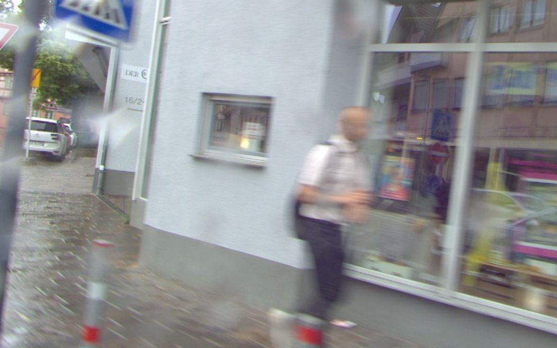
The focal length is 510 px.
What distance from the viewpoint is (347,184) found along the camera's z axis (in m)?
3.54

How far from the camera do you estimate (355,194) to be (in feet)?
11.3

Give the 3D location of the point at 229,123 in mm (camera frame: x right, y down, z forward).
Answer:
(-592, -619, 6531)

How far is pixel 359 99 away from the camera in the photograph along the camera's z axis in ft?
16.5

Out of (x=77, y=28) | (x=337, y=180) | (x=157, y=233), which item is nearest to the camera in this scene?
(x=337, y=180)

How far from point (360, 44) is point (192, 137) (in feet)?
6.97

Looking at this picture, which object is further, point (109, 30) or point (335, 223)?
point (109, 30)

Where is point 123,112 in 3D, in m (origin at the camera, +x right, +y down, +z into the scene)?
(-3.68, -1.43, 12.87)

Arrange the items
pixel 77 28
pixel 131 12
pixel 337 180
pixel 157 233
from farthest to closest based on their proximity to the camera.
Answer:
pixel 157 233 → pixel 131 12 → pixel 77 28 → pixel 337 180

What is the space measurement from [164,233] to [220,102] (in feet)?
5.22

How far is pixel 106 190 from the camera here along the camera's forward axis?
1285 centimetres

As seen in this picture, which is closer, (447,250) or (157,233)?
(447,250)

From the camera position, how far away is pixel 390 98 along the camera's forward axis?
5336mm

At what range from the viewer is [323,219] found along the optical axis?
137 inches

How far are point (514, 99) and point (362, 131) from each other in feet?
4.88

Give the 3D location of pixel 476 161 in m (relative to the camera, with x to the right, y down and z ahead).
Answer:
(1.74, -0.11, 4.27)

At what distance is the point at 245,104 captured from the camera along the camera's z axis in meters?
5.50

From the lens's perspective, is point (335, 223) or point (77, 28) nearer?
point (335, 223)

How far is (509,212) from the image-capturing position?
170 inches

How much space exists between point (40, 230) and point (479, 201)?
6365 mm

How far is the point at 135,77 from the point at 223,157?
802 centimetres

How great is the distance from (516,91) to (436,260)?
1.79 meters

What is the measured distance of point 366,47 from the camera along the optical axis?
5.01 meters
